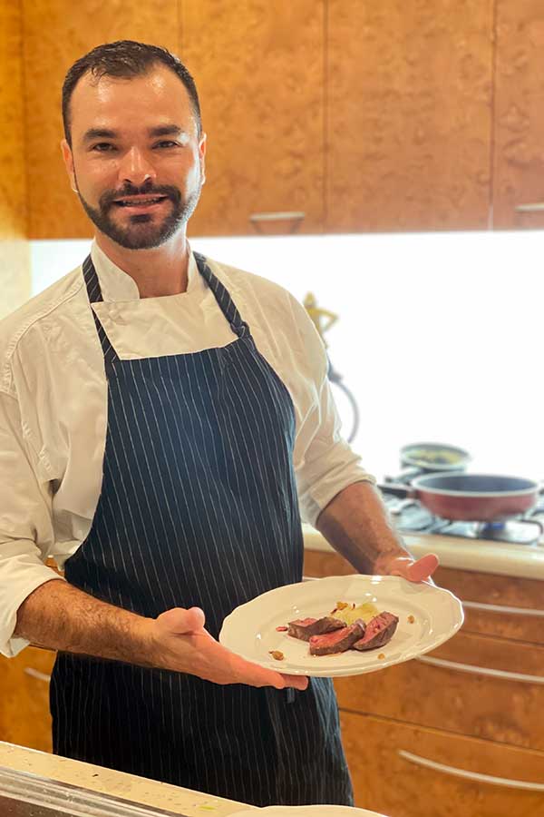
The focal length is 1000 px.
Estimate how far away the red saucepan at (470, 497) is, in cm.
221.3
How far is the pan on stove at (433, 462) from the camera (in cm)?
261.7
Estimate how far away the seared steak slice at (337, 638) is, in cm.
128.2
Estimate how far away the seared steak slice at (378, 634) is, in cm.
128.7
